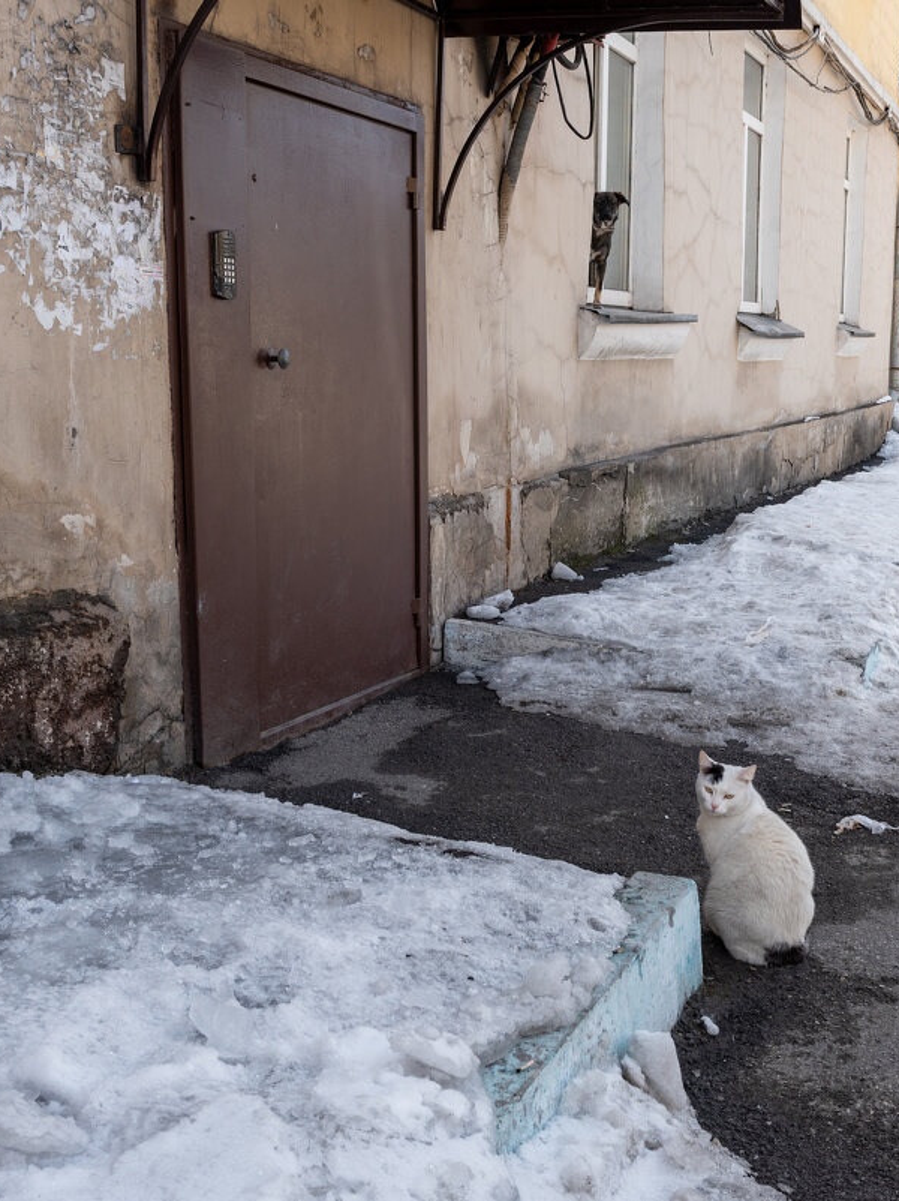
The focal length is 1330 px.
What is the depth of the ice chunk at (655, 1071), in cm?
252.0
